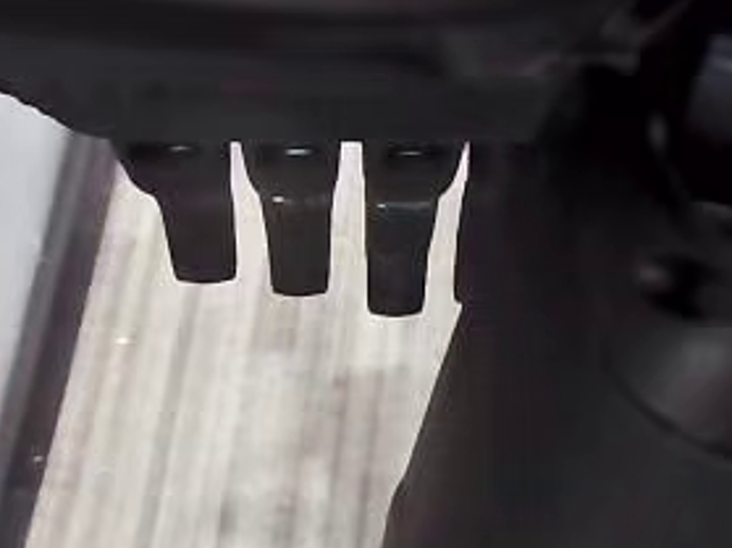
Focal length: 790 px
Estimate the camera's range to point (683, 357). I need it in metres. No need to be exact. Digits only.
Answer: 0.07
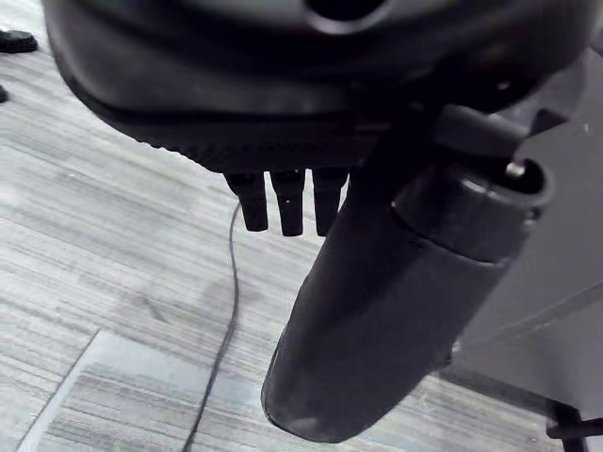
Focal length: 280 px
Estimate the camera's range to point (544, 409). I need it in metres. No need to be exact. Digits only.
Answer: 0.73
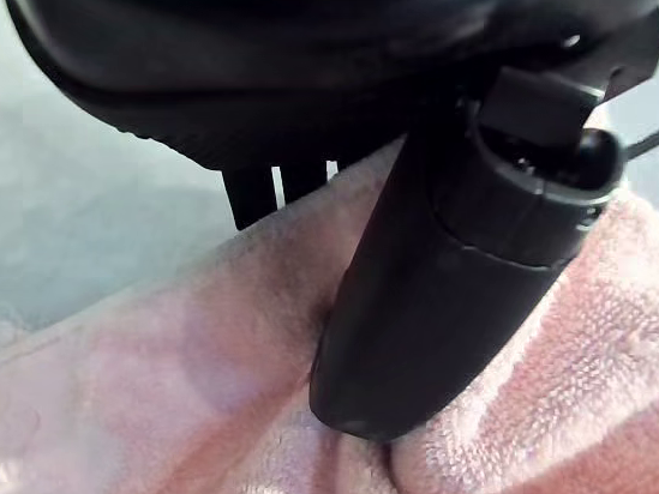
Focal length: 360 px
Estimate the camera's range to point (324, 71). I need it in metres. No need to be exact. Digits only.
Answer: 0.05
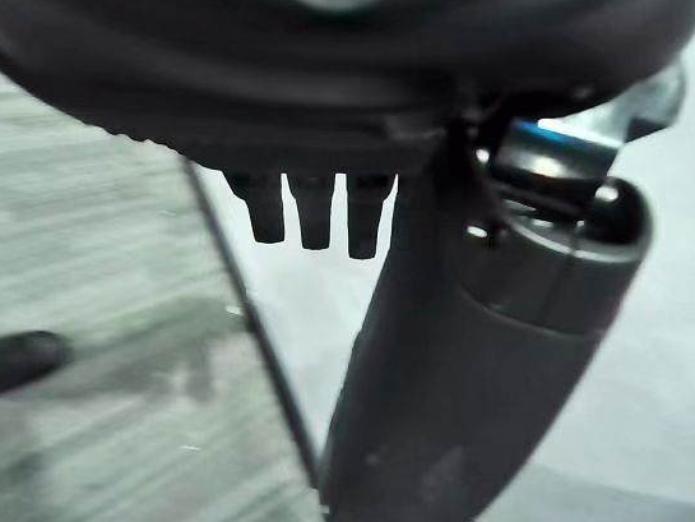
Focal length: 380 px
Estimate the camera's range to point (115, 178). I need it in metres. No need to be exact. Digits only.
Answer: 0.68
